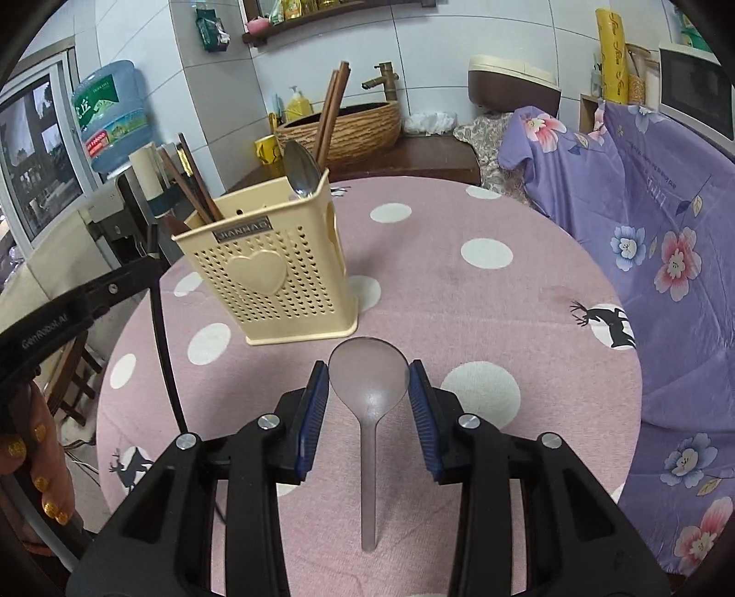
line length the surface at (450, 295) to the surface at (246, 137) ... 100 centimeters
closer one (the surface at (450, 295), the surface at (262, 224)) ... the surface at (262, 224)
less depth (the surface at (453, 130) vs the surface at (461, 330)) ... the surface at (461, 330)
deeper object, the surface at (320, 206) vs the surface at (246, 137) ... the surface at (246, 137)
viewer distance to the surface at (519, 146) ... 48 centimeters
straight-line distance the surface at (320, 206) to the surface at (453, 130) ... 87 centimeters
